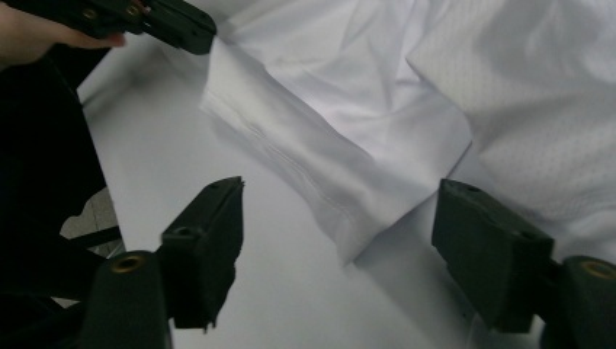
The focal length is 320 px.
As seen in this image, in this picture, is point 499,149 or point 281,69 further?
point 281,69

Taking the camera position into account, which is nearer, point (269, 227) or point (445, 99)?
point (445, 99)

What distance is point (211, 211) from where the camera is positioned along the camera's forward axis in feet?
0.257

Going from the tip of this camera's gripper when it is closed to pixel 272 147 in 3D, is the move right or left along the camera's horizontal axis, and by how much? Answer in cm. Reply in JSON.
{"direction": "left", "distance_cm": 2.8}

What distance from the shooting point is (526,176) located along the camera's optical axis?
0.091 meters

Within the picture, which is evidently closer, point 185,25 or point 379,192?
point 379,192

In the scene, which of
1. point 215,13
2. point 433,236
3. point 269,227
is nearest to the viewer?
point 433,236

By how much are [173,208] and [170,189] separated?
0.016 m

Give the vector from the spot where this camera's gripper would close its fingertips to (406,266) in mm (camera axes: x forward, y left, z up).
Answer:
(8, -29, -27)

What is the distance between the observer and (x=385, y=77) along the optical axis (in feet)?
0.506

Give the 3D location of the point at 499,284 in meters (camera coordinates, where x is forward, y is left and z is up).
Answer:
(0.069, -0.043, -0.024)

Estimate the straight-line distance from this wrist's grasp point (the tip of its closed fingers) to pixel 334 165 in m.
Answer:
0.030

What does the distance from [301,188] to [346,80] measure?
0.201 ft

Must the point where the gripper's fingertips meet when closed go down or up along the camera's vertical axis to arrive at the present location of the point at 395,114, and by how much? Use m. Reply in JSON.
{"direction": "up", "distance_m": 0.036}

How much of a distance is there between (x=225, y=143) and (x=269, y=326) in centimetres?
11.0

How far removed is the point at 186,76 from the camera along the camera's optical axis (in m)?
0.250

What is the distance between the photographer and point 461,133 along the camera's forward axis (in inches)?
4.98

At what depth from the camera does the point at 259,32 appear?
21.9cm

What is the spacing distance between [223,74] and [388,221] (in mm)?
133

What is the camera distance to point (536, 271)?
6.5cm

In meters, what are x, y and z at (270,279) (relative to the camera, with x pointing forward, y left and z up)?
(0.147, 0.017, -0.049)

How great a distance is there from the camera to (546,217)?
0.090 metres

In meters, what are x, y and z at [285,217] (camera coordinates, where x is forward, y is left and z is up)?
(0.156, 0.010, -0.021)

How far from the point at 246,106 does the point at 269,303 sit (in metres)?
0.106

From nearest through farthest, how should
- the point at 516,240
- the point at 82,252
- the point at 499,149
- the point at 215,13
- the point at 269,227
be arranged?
the point at 516,240 → the point at 499,149 → the point at 269,227 → the point at 215,13 → the point at 82,252

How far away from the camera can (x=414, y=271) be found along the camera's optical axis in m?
0.118

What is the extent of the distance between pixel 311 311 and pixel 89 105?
1.065ft
